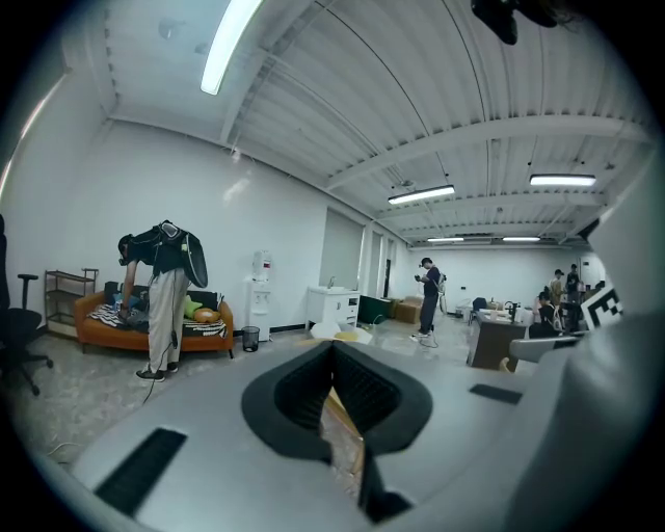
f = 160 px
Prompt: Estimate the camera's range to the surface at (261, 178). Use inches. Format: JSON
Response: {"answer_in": 84.5}

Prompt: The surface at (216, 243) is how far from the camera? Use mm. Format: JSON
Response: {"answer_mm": 1791}

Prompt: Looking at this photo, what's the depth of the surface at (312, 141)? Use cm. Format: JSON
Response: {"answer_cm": 186.1}

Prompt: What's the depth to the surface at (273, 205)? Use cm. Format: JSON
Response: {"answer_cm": 233.0}

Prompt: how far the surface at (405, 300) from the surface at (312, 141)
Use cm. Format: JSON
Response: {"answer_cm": 449.7}

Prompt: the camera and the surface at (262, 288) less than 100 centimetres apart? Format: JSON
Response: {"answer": false}

